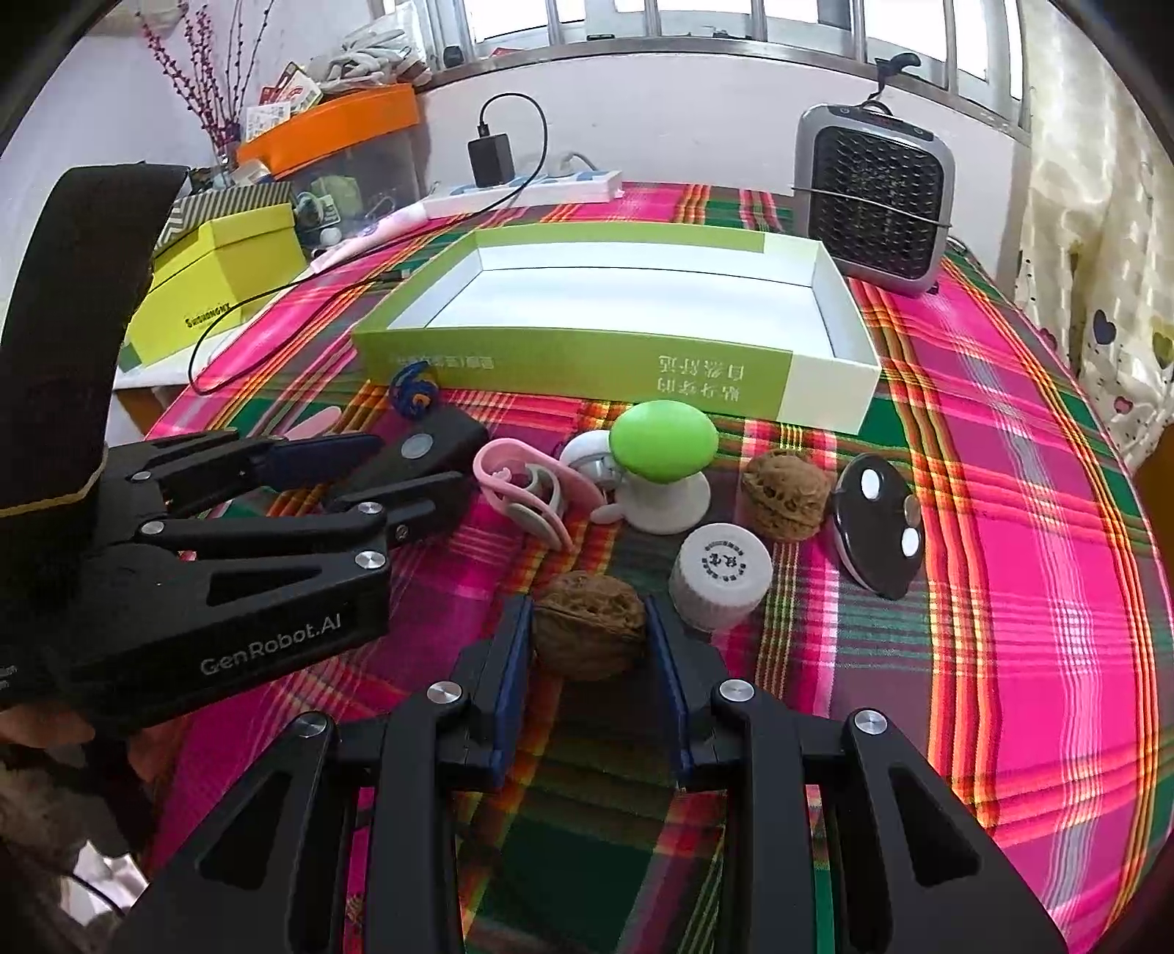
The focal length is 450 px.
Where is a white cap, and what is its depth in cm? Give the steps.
Pixel: (723, 571)
Endpoints: (695, 627), (744, 529)
Size in the image = √((744 − 695)² + (627 − 529)²) = 110 px
Actual size ≈ 3.0 cm
Depth = focal length × actual size ÷ size in the image = 450 × 3.0 ÷ 110 = 12.3 cm
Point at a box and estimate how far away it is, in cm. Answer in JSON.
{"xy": [715, 319], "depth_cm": 22.4}
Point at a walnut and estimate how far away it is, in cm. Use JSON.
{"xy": [588, 621], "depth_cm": 10.5}
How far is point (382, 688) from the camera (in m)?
0.12
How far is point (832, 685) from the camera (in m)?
0.10
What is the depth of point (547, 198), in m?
0.42
